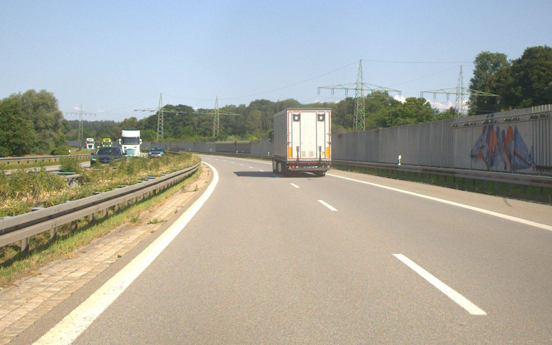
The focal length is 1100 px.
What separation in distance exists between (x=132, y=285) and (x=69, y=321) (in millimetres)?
2669

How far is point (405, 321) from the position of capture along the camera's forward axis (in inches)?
384

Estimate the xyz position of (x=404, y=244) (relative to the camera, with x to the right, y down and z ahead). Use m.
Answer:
(2.07, 1.16, 17.74)

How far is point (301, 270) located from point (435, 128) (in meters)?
51.5

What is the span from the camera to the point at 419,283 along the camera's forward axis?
12.6m

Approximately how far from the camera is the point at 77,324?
963cm

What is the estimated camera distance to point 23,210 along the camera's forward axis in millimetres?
13191

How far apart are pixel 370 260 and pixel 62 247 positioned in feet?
14.0

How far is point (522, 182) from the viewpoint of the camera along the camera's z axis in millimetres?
40996

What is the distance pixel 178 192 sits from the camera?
35.8 metres

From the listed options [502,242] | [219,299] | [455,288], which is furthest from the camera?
[502,242]

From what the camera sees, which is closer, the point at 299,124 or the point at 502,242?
the point at 502,242

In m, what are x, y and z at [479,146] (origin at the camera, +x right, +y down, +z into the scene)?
(9.74, -1.24, 52.82)

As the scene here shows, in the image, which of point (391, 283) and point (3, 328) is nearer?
point (3, 328)

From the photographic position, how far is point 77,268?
1424 centimetres

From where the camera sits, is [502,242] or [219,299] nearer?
[219,299]

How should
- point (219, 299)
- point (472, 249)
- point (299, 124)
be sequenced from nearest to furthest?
1. point (219, 299)
2. point (472, 249)
3. point (299, 124)

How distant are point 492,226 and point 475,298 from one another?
1083 centimetres

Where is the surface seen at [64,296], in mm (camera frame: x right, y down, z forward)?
(-2205, 1290, 11518)

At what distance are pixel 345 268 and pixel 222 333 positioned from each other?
16.9 feet

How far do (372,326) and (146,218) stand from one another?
14671 millimetres

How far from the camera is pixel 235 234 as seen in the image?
780 inches

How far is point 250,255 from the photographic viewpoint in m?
16.0
